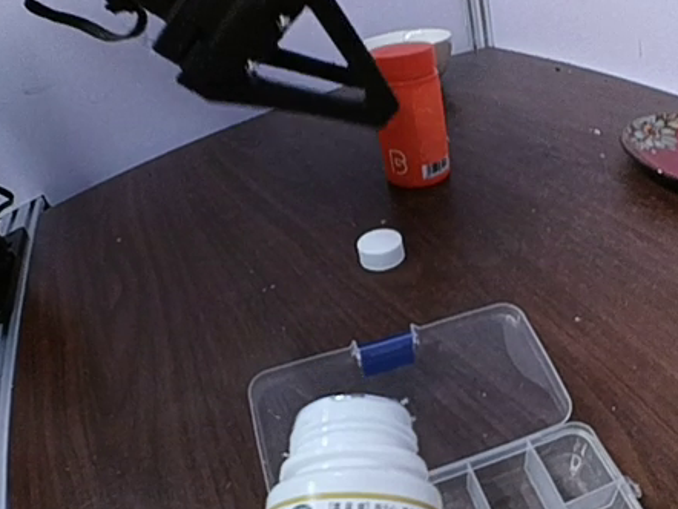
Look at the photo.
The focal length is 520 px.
Is the small white cap at (381,246) over 4 cm wide?

nope

Using the wrist camera's axes, express the position of the orange labelled bottle at (416,135) relative to the small white cap at (381,246) as left/right, up/down and forward/back distances. [centimetres] Use signs: + is right and up and forward.

(3.0, 8.9, 4.3)

